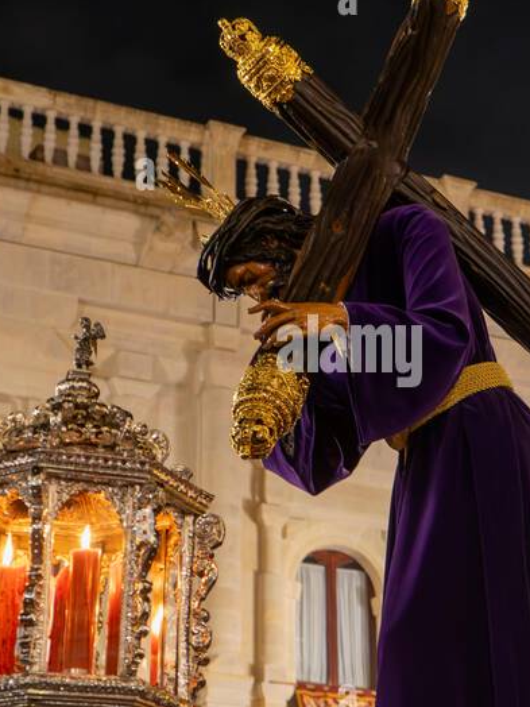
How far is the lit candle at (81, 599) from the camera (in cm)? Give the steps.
Opposite edges: (88, 526), (77, 671)
Actual size ~ 33.3 cm
Size in the image = sqrt((88 - 77)**2 + (671 - 526)**2) = 145 px
Focal length ~ 1680 px
Depth = focal length * actual size / size in the image = 1680 * 33.3 / 145 = 385.8 cm
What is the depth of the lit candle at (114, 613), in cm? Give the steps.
Opposite edges: (117, 564), (111, 675)
Actual size ~ 25.3 cm
Size in the image = sqrt((117 - 111)**2 + (675 - 564)**2) = 111 px
Depth = focal length * actual size / size in the image = 1680 * 25.3 / 111 = 382.9 cm
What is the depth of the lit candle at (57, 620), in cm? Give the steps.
Opposite edges: (62, 568), (56, 673)
Actual size ~ 23.8 cm
Size in the image = sqrt((62 - 56)**2 + (673 - 568)**2) = 105 px
Depth = focal length * actual size / size in the image = 1680 * 23.8 / 105 = 380.8 cm
